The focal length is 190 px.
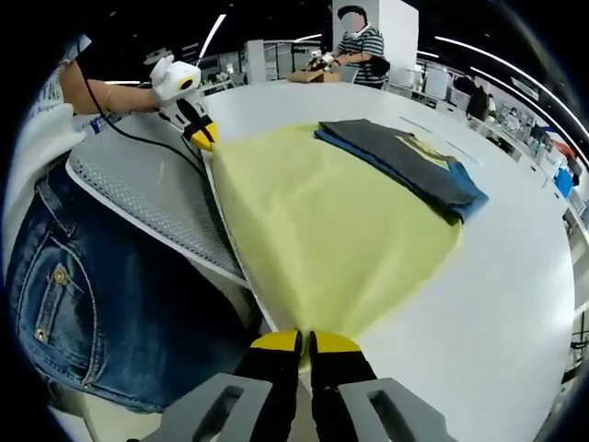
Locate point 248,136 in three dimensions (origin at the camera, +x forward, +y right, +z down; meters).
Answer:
(0.328, -0.102, -0.197)

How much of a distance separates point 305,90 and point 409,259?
0.896 m

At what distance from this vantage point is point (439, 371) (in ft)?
0.294

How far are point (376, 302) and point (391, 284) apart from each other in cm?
2.1

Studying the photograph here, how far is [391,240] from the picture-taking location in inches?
6.38

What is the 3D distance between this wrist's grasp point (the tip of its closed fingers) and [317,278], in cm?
3.0

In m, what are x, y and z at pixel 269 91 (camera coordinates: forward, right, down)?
(0.740, -0.162, -0.720)

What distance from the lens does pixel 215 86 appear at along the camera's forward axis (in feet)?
11.478

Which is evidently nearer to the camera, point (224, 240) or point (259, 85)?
point (224, 240)

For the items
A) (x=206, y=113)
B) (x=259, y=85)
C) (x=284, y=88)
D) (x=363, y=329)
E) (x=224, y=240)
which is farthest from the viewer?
(x=259, y=85)

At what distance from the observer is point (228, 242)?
186 mm

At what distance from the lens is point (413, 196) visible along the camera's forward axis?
20.2cm

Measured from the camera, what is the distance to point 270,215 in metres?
0.179

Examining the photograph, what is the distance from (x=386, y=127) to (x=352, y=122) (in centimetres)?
7.6

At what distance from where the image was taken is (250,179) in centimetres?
22.1

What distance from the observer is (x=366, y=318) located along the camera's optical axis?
123mm

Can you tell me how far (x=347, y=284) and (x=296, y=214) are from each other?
0.083 m

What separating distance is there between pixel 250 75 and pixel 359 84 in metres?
4.230

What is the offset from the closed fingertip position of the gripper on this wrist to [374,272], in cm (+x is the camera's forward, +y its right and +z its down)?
(1.5, 4.4, -3.0)

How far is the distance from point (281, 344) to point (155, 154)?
0.265 m

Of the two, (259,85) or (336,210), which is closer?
(336,210)

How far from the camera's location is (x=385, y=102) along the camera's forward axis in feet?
1.909

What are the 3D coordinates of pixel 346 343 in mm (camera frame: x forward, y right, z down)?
(88, 22, 52)

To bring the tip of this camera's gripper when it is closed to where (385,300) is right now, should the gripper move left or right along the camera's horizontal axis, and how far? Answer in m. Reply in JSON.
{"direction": "right", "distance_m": 0.049}

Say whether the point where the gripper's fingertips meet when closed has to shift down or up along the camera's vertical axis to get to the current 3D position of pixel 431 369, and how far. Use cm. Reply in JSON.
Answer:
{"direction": "down", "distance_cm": 3.6}

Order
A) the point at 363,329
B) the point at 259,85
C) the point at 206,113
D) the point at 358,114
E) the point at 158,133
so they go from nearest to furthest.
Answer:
1. the point at 363,329
2. the point at 158,133
3. the point at 206,113
4. the point at 358,114
5. the point at 259,85

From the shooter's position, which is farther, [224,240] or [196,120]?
[196,120]
